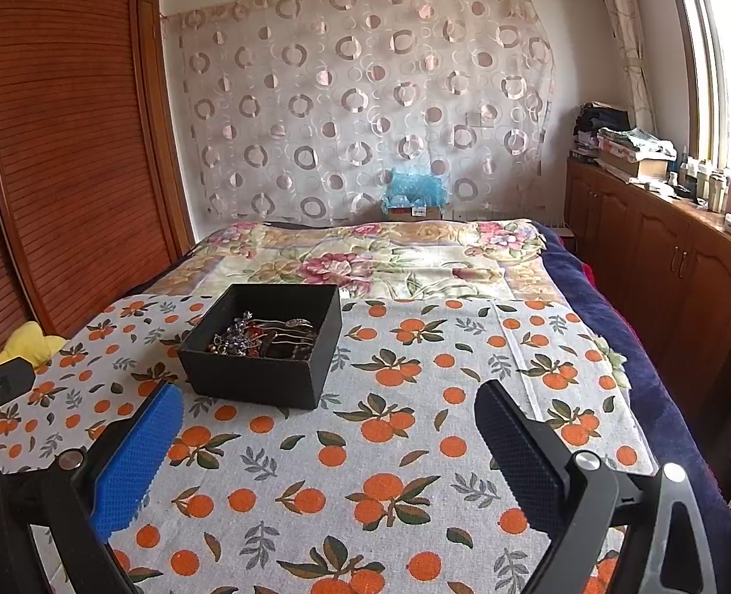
**I wonder if pixel column 365, row 49 is further away from the camera than the jewelry near column 267, row 338. Write 1 for yes and 0 for no.**
1

**How much is the distance from pixel column 72, row 314 to the jewelry near column 267, row 338? Roughly is fine.**
The Euclidean distance from pixel column 72, row 314 to the jewelry near column 267, row 338 measures 89 cm.

**In three-dimensional space, how far apart are pixel column 556, row 523 and pixel column 247, row 211? Roughly is fine.**
The straight-line distance between pixel column 556, row 523 and pixel column 247, row 211 is 239 cm.

**Please report the distance between the lens and pixel column 556, row 523. Roughly is fine.**
The picture puts pixel column 556, row 523 at a depth of 6 cm.

